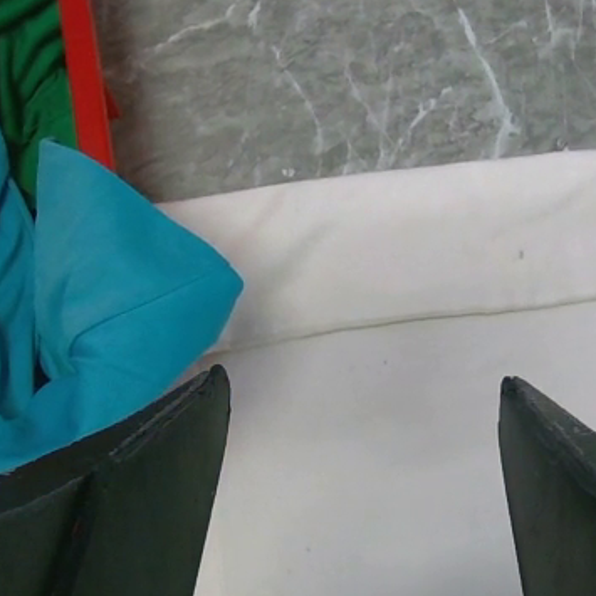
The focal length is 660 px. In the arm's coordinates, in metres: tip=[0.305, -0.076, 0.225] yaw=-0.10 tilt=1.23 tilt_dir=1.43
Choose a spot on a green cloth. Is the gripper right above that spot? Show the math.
Green cloth: at (31, 56)
Where the gripper would land: (334, 481)
Gap right in the image ≈ -0.183 m
Gap up in the image ≈ 0.227 m
Image right, in the arm's axes = (cos(yaw), sin(yaw)) = (cos(-0.10), sin(-0.10)) = (0.995, -0.100)
Image up, in the arm's axes = (-sin(yaw), cos(yaw)) = (0.100, 0.995)
Move = gap right · image right + gap up · image up = -0.183 · (0.995, -0.100) + 0.227 · (0.100, 0.995) = (-0.159, 0.244) m
New position = tip + move = (0.305, -0.076) + (-0.159, 0.244) = (0.146, 0.168) m
Distance to move = √((-0.159)² + 0.244²) = 0.291 m
Lined up (within 0.02 m)? 0.291 ≥ 0.02, so no
